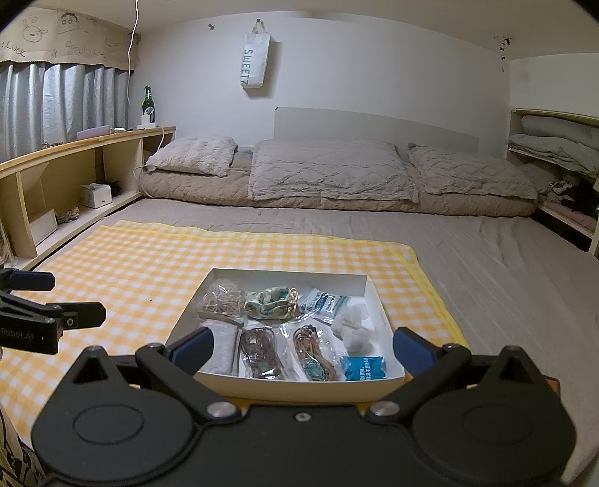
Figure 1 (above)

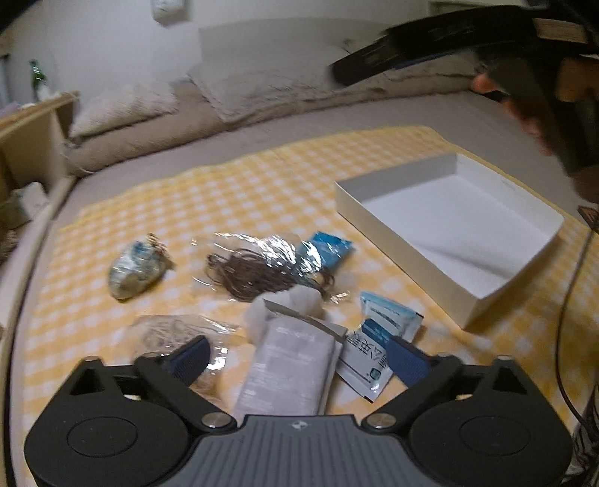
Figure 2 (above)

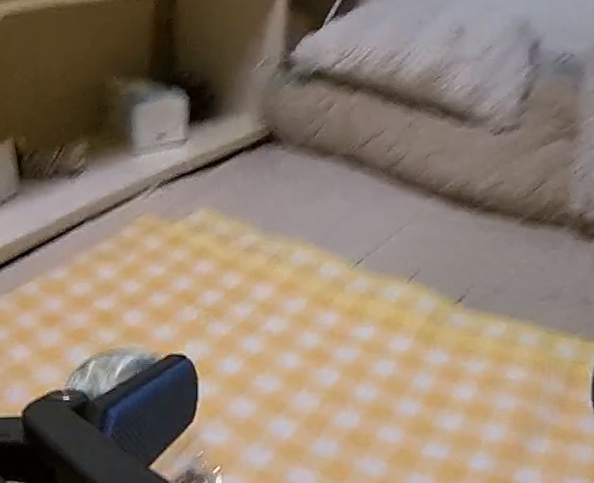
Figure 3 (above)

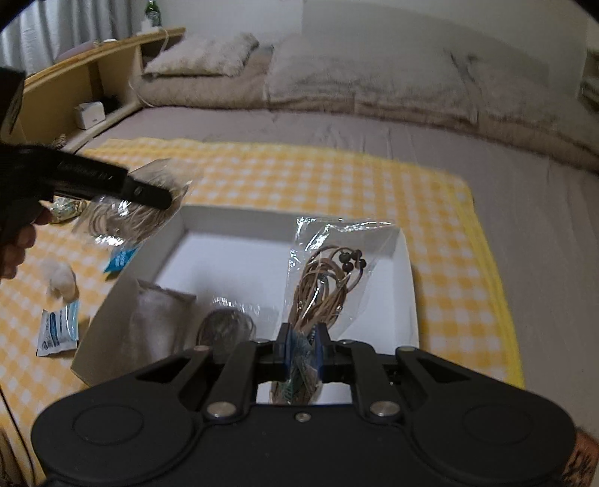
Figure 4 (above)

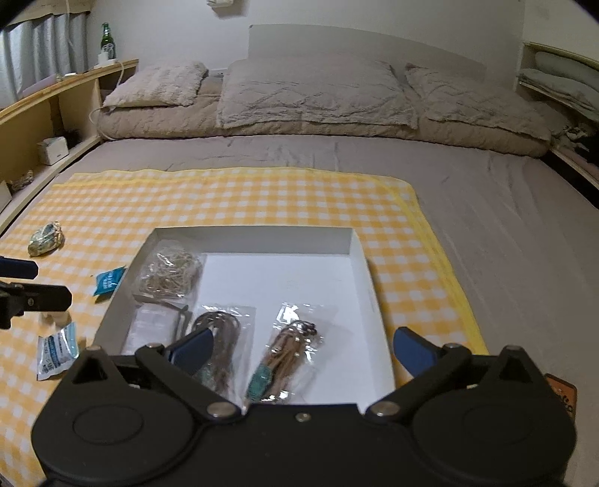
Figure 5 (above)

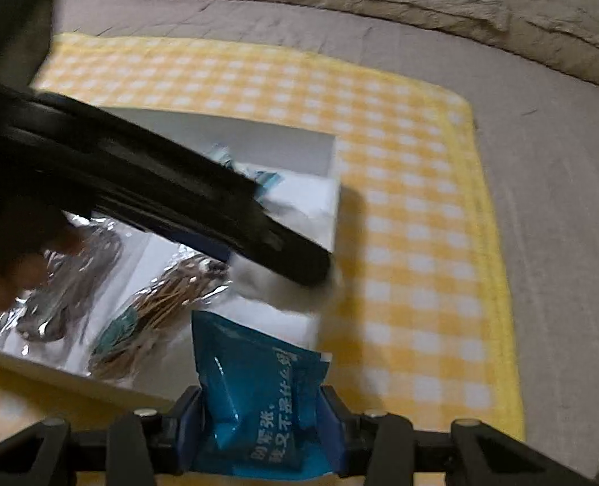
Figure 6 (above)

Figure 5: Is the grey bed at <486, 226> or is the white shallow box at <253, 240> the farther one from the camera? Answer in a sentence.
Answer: From the camera's viewpoint, the farther of the grey bed at <486, 226> and the white shallow box at <253, 240> is the grey bed.
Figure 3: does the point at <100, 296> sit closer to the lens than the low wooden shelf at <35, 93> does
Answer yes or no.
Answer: Yes
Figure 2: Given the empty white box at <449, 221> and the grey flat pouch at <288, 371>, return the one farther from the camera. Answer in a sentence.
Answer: Seen from the camera, of the empty white box at <449, 221> and the grey flat pouch at <288, 371> the further one is the empty white box.
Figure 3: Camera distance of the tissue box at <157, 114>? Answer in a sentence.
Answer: The tissue box at <157, 114> sits 930 mm from the camera.
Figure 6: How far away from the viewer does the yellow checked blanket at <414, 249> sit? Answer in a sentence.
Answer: The distance from the camera to the yellow checked blanket at <414, 249> is 365 mm.
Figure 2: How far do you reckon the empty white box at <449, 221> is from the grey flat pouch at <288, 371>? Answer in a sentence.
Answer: The distance from the empty white box at <449, 221> to the grey flat pouch at <288, 371> is 346 mm.
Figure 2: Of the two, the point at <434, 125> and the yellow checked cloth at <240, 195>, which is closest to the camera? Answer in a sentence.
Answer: Comparing how far the point at <434, 125> and the yellow checked cloth at <240, 195> are from the camera, the nearer is the yellow checked cloth at <240, 195>.
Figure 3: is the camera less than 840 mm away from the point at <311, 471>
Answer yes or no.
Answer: Yes
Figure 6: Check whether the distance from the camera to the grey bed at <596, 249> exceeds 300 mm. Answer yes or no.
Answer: Yes
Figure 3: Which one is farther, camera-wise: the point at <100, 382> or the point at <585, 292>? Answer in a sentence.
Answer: Between the point at <100, 382> and the point at <585, 292>, the more distant from the lens is the point at <585, 292>.
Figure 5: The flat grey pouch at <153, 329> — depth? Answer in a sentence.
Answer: The distance from the camera to the flat grey pouch at <153, 329> is 287 mm.
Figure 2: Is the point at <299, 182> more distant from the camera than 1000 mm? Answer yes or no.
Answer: No
